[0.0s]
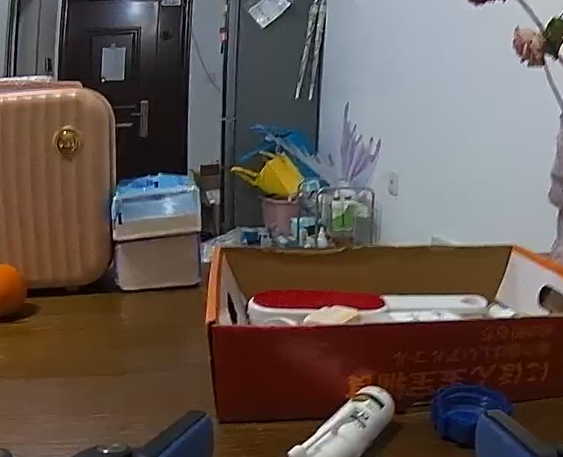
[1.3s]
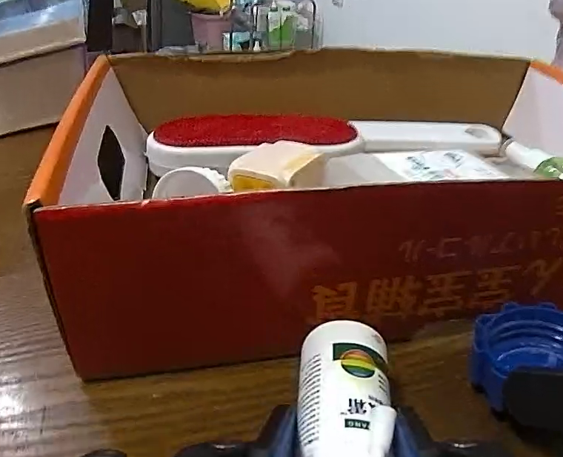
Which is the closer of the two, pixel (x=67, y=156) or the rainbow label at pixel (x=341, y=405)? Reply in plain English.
Looks like the rainbow label at pixel (x=341, y=405).
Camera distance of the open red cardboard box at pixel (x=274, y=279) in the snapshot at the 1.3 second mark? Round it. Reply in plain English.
Maybe 0.18 meters.
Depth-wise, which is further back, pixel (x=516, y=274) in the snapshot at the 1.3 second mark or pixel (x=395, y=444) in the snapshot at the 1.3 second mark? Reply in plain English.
It would be pixel (x=516, y=274) in the snapshot at the 1.3 second mark.
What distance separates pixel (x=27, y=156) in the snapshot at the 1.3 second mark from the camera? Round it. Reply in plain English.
Around 0.38 meters.
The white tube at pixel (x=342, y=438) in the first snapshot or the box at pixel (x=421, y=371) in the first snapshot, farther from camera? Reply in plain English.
The box is more distant.
